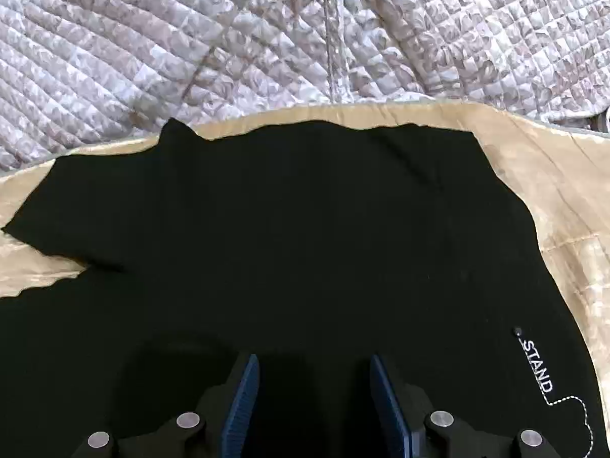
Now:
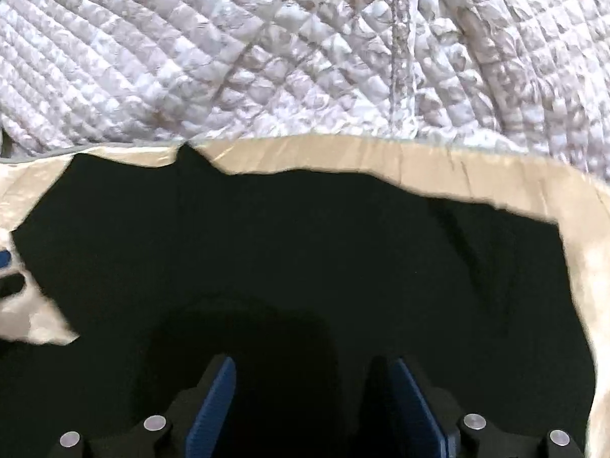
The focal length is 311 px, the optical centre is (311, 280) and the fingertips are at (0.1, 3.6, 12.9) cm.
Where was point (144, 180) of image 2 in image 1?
[128, 166]
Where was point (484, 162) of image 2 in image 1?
[410, 109]
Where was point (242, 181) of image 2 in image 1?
[220, 145]
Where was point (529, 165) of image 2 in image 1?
[446, 106]
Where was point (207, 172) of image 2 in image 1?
[189, 140]
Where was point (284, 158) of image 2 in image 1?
[251, 123]
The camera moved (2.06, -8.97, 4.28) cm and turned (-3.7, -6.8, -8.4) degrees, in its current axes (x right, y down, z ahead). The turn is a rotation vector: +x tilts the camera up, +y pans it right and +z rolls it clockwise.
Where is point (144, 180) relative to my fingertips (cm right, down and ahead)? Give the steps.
In image 1: (128, 166)
Lens distortion: too large to triangulate
Depth by eye: about 27.7 cm
Right of the camera: about -17.2 cm
Down from the camera: about -10.3 cm
From the fingertips = (right, down, depth) - fingertips = (-17.2, -10.3, 27.7) - (0.1, 3.6, 12.9) = (-17.3, -13.9, 14.8) cm
Is that point where the fingertips would close? no
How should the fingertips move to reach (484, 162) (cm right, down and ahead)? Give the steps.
In image 1: (410, 109)
Lens distortion: too large to triangulate
Depth by eye: about 24.1 cm
Right of the camera: about 16.1 cm
Down from the camera: about -10.9 cm
From the fingertips = (right, down, depth) - fingertips = (16.1, -10.9, 24.1) - (0.1, 3.6, 12.9) = (16.0, -14.5, 11.2) cm
Is that point where the fingertips would close? no
